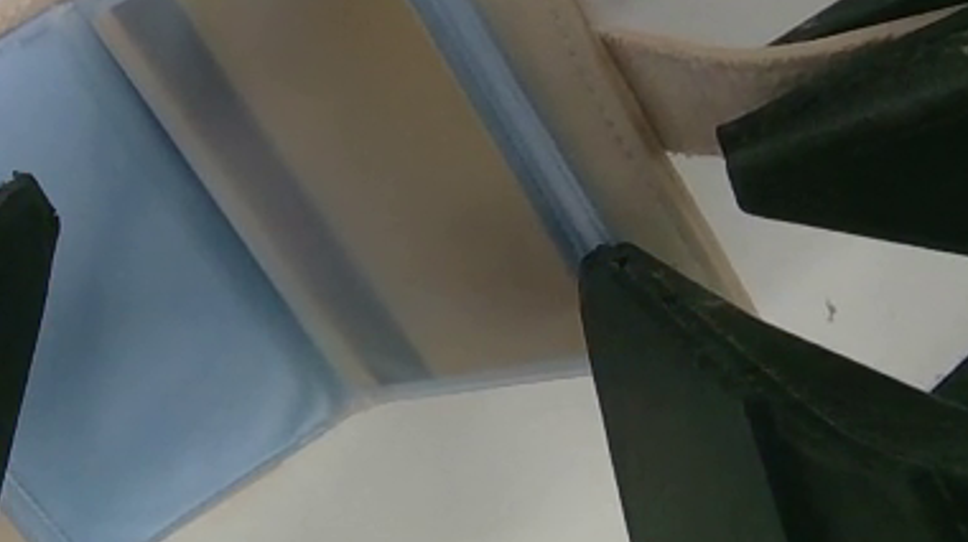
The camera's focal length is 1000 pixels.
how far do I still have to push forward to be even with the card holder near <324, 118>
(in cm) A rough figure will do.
2 centimetres
